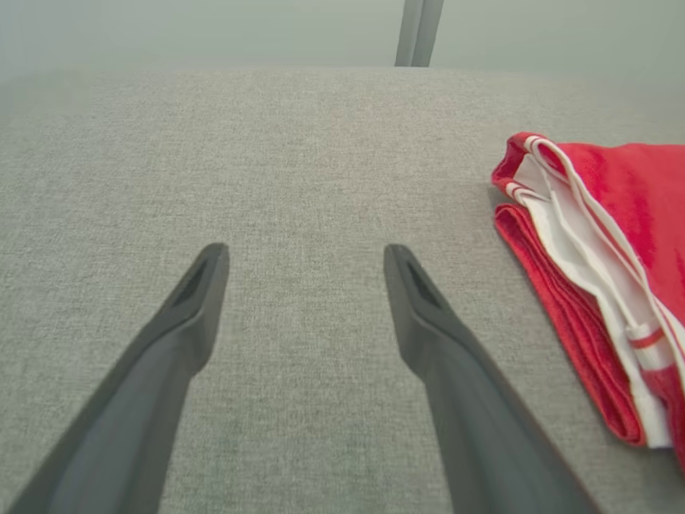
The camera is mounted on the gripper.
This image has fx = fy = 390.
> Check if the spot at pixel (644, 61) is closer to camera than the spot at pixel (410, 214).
No
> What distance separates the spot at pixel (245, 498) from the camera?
132 mm
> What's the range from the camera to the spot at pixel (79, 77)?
333 mm
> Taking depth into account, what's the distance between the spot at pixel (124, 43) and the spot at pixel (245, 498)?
716 mm
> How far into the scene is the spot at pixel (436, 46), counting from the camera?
652 mm
